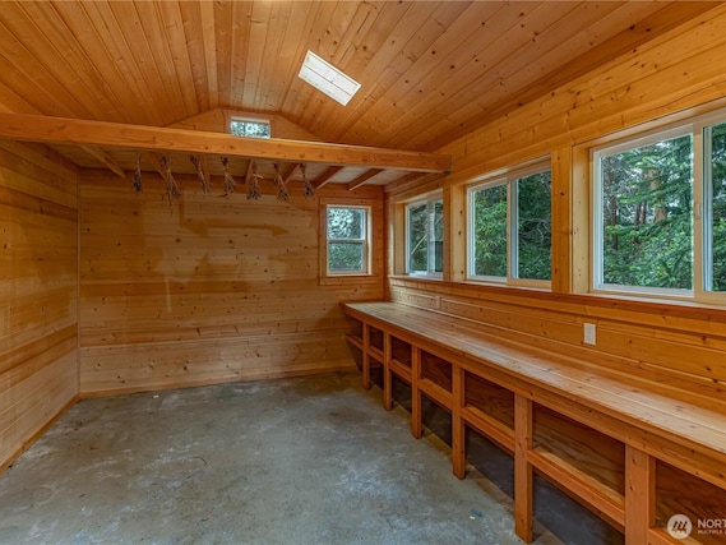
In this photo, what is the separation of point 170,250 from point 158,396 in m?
1.61

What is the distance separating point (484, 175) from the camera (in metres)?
3.26

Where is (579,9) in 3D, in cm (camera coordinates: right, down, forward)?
(109, -132, 196)

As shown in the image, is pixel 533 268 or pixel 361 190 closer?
pixel 533 268

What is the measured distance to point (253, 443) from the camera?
10.4 ft

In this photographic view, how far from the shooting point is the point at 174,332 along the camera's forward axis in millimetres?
4688

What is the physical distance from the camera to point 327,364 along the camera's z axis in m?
5.24

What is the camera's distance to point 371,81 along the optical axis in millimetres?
3251

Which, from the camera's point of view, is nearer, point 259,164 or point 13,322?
point 13,322

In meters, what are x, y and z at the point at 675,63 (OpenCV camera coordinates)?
(1.43, -0.96, 1.77)

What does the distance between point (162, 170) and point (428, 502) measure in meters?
3.45

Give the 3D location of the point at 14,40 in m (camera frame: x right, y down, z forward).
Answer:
(-2.01, -1.35, 2.37)

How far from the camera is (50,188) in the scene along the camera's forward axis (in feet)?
11.9

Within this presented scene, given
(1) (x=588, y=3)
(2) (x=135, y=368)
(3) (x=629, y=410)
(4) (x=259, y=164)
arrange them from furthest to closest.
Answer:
(2) (x=135, y=368)
(4) (x=259, y=164)
(1) (x=588, y=3)
(3) (x=629, y=410)

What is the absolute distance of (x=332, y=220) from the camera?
5322 millimetres

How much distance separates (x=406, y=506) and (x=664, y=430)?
1.50m

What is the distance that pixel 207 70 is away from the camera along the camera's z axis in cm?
360

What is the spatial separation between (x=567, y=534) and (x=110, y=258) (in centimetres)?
476

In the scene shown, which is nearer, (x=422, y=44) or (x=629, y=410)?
(x=629, y=410)

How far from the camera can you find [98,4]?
2.35 m

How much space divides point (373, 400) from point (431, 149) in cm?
263

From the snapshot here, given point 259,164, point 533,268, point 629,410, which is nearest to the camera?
point 629,410

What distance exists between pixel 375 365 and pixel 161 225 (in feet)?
10.2
